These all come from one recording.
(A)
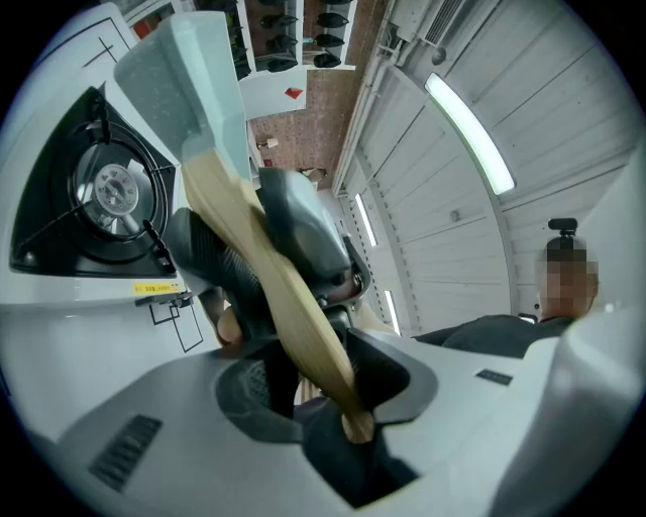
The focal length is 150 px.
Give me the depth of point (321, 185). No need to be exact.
4.0 metres.
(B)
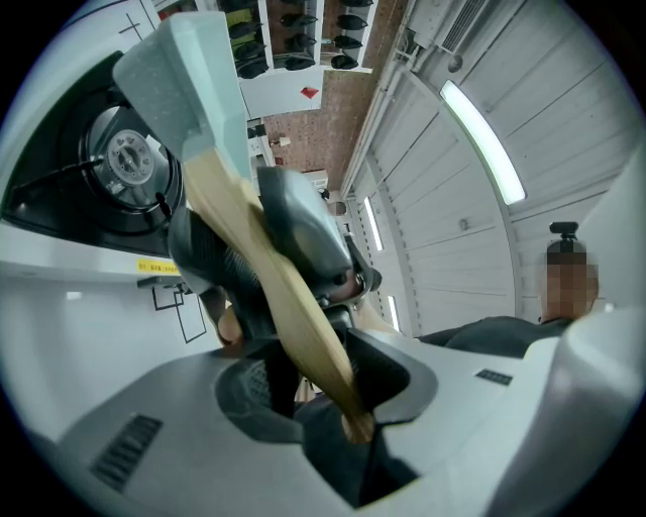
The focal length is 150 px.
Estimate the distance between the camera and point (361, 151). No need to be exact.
2.7 metres.
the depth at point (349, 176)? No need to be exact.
3.6 metres.
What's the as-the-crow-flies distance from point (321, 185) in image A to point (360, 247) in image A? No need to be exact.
2.1 metres.
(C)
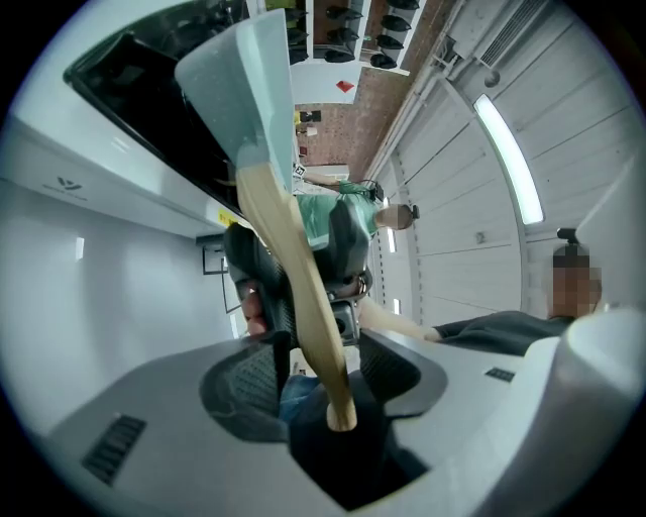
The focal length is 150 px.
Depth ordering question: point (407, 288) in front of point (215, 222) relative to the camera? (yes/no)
No.
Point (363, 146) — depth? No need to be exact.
2.8 metres.
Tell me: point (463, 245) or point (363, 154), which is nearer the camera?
Point (463, 245).
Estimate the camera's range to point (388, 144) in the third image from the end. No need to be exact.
2.1 metres.
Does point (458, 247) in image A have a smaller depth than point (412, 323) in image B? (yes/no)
Yes.
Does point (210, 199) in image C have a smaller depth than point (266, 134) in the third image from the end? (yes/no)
Yes.
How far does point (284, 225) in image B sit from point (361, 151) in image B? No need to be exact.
3.4 metres.
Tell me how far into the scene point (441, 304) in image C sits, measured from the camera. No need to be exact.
2.1 metres.
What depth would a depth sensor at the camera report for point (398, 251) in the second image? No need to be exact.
2.7 metres.
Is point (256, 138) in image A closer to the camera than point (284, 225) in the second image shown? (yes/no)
No.
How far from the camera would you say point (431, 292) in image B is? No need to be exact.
2.2 metres.
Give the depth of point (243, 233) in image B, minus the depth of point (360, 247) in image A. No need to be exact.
-3.9 metres.
